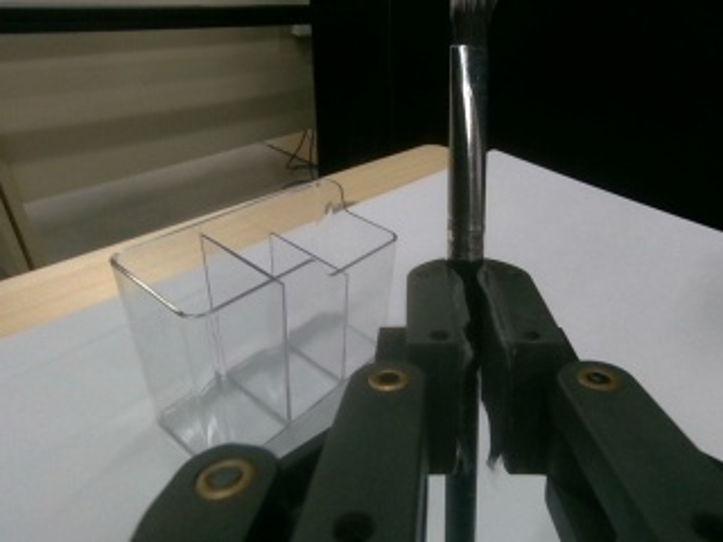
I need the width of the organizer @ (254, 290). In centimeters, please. about 12.7 centimeters
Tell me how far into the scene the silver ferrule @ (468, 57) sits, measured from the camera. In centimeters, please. about 9.7 centimeters
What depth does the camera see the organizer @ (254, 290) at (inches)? about 7.7 inches
